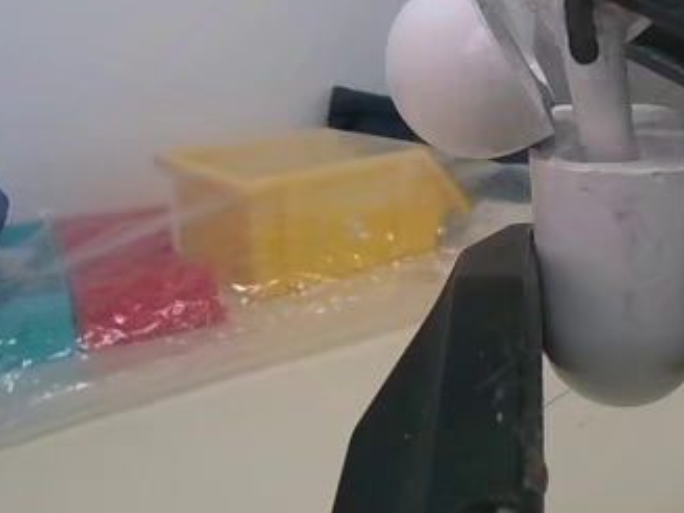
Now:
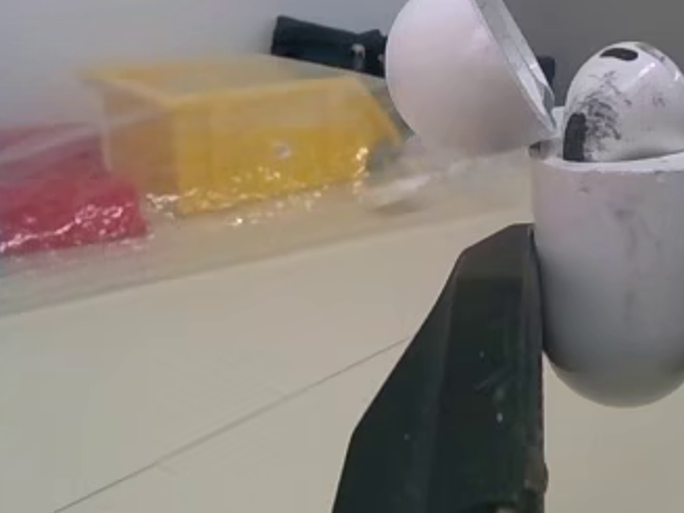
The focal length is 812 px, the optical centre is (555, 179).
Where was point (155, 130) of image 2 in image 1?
[233, 218]
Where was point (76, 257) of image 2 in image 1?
[165, 354]
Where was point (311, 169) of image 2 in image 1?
[387, 247]
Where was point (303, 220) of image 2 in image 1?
[385, 300]
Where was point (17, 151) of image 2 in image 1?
[101, 248]
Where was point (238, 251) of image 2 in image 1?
[325, 337]
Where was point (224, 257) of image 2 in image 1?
[311, 344]
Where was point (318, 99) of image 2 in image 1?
[390, 175]
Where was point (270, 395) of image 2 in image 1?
hidden
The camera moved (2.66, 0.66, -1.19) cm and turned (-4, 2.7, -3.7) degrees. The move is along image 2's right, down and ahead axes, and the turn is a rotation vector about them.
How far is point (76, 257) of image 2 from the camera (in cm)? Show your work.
Same point in image 1: (165, 354)
Lens distortion: too large to triangulate
Depth ≈ 42.1 cm
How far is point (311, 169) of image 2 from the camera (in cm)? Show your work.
Same point in image 1: (387, 247)
Lens distortion: small
Without the rotation = (387, 247) rotated by (4, -2.7, 3.7) degrees = (345, 178)
Shift in x = 345 - 311 = 34 px
Pixels from centre = 345 - 555 = -210 px
Depth = (focal length · move right - pixels from centre · move ahead) / shift = (812 · 2.66 - (-210) · (-1.19)) / 34 = (2159.92 - 249.9) / 34 = 1910.02 / 34 = 56.2 cm
